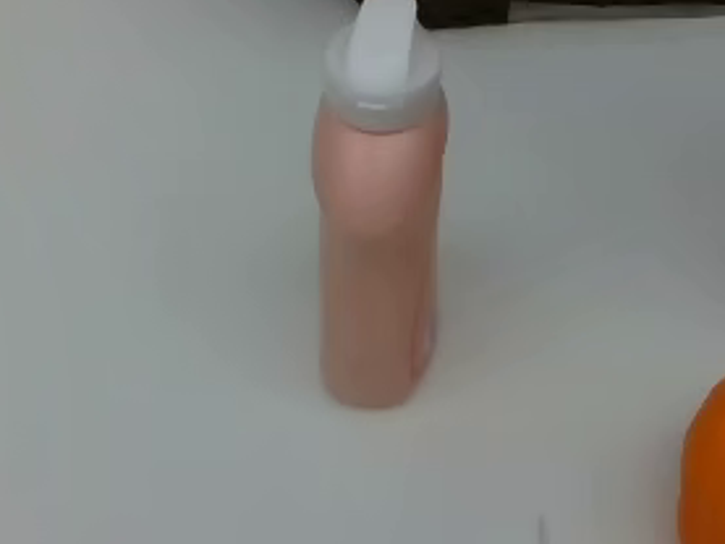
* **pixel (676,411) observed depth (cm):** 43.3
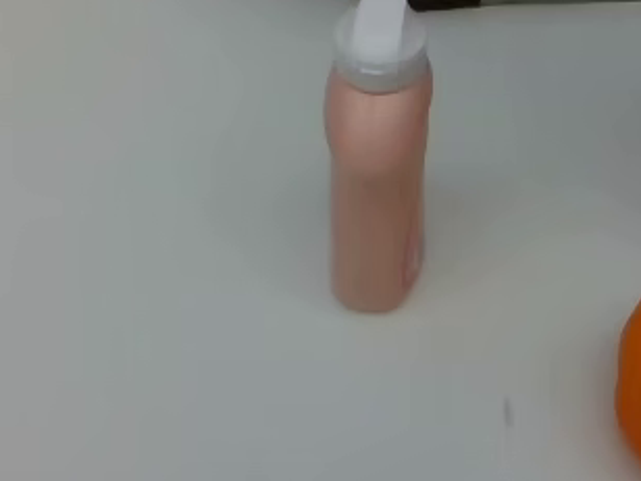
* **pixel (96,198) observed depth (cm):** 46.6
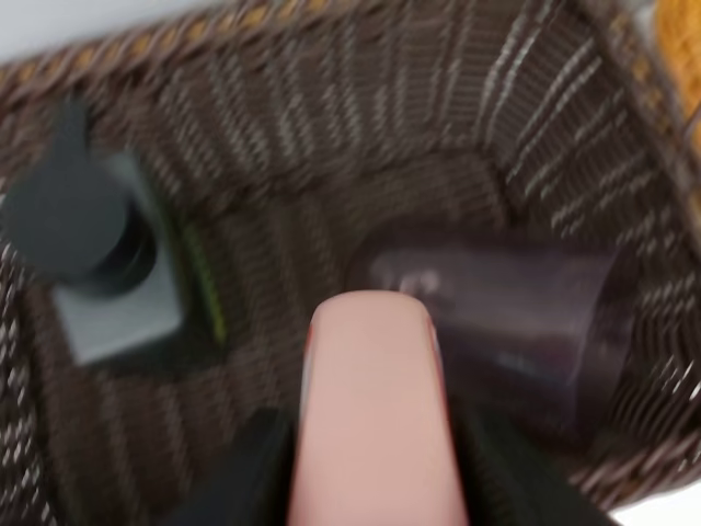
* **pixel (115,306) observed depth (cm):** 23.0
